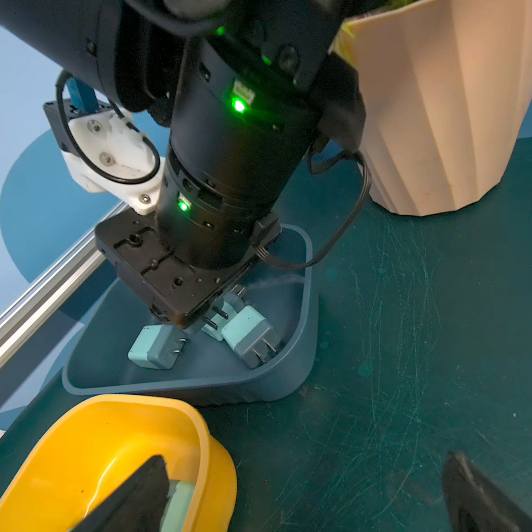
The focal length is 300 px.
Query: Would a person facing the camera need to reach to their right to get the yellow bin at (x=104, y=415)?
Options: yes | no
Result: yes
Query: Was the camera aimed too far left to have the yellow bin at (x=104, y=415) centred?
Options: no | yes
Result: no
